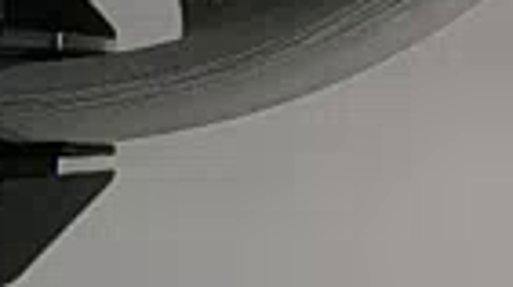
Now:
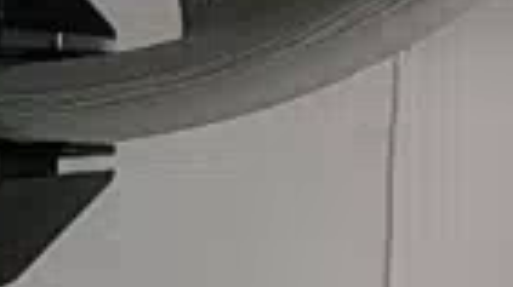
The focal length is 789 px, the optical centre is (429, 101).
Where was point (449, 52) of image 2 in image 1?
out of view
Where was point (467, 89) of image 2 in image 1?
out of view
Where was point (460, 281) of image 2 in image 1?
out of view
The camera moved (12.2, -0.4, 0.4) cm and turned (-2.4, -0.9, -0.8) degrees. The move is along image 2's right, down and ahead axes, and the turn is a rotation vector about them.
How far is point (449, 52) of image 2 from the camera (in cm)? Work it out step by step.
Match in image 1: out of view, so can't triangulate
Depth by eye ≈ 35.6 cm
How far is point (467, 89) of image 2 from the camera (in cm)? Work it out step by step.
Match in image 1: out of view, so can't triangulate
Depth by eye ≈ 35.5 cm
